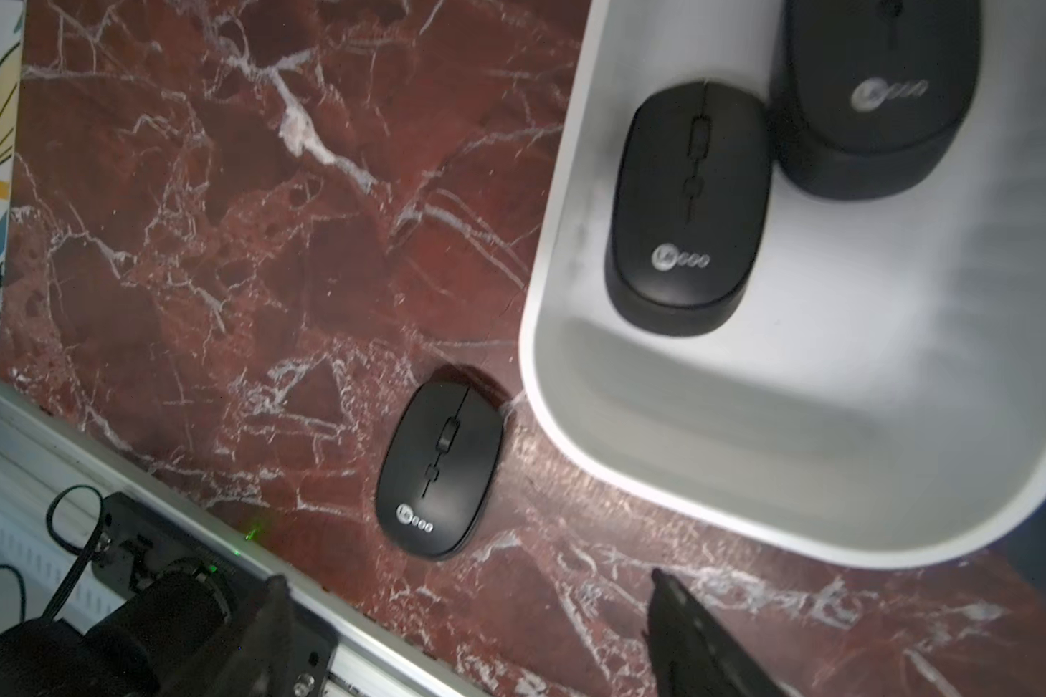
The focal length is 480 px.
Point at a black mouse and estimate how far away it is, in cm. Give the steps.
Position in the image: (447, 440)
Endpoints: (410, 552), (465, 386)
Size in the image = sqrt((465 - 410)**2 + (552 - 386)**2) = 175 px
Physical size ~ 8.6 cm
Distance = focal length * physical size / size in the image = 480 * 8.6 / 175 = 23.6 cm
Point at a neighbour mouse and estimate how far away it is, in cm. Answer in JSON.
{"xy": [877, 64], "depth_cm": 16.6}
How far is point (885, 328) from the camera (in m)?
0.200
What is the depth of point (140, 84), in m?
0.299
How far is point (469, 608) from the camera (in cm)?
28.1
